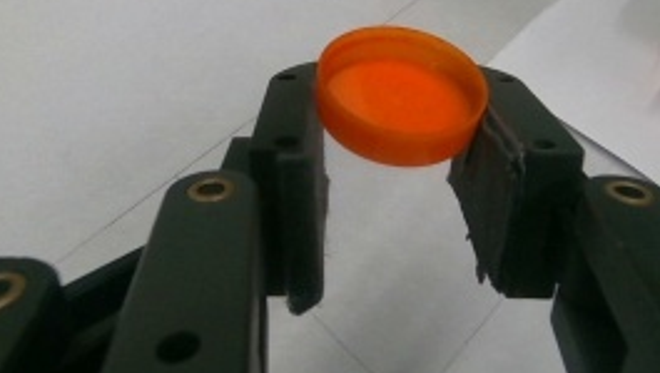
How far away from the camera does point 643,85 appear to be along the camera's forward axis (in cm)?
18.1

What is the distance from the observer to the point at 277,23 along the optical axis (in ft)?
0.642

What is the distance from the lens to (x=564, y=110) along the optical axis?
17.6 centimetres

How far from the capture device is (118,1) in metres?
0.200

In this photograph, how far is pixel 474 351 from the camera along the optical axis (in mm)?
138

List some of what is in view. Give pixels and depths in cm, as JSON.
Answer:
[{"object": "shallow orange cap", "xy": [399, 95], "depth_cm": 8.3}]

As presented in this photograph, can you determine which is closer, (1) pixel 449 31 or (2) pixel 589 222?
(2) pixel 589 222

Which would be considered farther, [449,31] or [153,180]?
[449,31]

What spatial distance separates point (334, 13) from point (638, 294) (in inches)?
6.52

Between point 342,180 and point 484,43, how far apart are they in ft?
0.255

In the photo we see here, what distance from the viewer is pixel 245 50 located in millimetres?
188

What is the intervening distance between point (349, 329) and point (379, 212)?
35 millimetres

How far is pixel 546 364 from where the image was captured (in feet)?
0.447

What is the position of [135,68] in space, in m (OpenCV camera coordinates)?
(-0.065, -0.040, 0.184)

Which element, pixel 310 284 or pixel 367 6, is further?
pixel 367 6

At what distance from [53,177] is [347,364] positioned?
10.1 centimetres

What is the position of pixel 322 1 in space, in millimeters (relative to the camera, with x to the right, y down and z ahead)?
(-3, -70, 202)

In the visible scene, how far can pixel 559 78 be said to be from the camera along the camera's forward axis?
18.3cm
